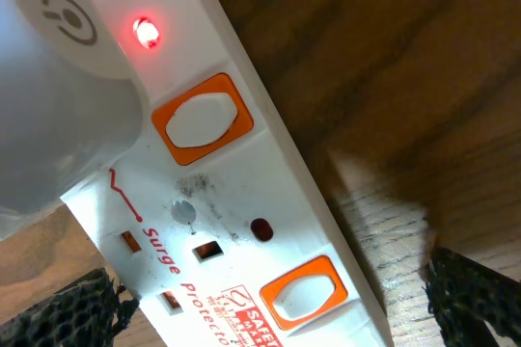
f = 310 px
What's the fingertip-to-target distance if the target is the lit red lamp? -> About 7.5 centimeters.
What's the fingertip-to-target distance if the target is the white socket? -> About 2.7 centimeters.
